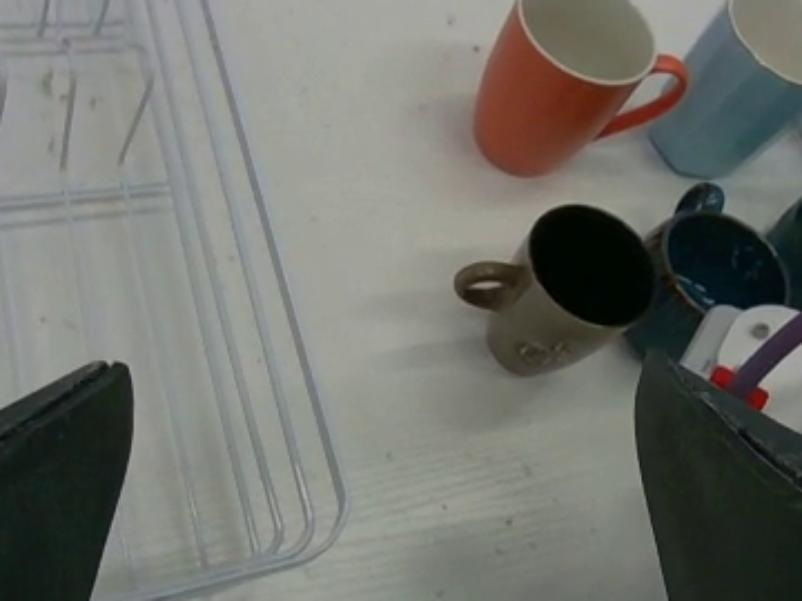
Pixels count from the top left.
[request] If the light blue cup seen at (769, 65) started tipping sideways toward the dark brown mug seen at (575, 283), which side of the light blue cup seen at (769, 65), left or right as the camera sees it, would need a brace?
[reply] left
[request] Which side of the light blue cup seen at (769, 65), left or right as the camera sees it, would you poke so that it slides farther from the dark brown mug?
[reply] left
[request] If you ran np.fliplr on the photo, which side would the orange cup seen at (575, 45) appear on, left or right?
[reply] left
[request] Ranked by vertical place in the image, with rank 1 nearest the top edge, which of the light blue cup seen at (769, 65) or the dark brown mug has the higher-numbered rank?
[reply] the dark brown mug
